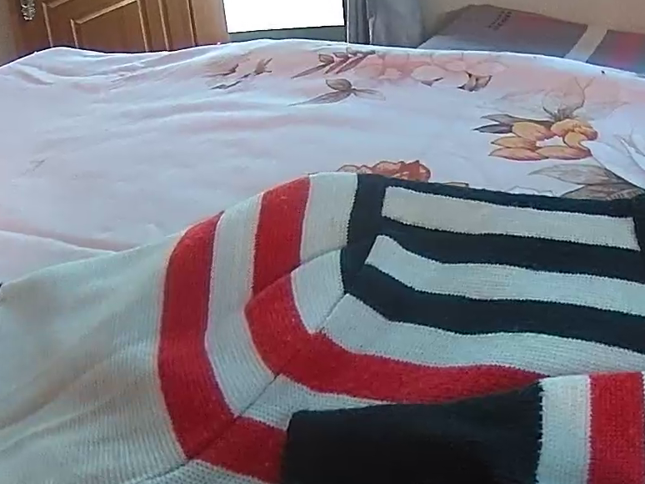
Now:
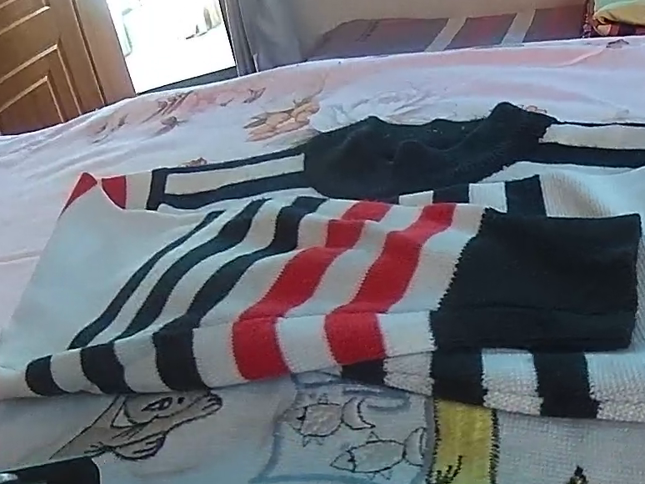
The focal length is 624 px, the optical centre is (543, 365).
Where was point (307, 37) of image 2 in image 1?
[430, 13]
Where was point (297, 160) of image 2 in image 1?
[623, 227]
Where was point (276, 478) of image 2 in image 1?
out of view
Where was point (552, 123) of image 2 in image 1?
out of view
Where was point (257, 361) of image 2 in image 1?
out of view
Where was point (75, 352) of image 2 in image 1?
out of view
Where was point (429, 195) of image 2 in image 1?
out of view
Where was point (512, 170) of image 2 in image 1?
out of view
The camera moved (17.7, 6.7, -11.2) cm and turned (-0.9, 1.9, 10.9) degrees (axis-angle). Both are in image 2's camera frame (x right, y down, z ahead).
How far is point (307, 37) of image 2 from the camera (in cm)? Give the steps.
Match in image 1: (430, 13)
Lens distortion: too large to triangulate
Depth ≈ 180.5 cm
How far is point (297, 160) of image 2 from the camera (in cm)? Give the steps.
Match in image 1: (623, 227)
Lens distortion: too large to triangulate
Depth ≈ 37.6 cm
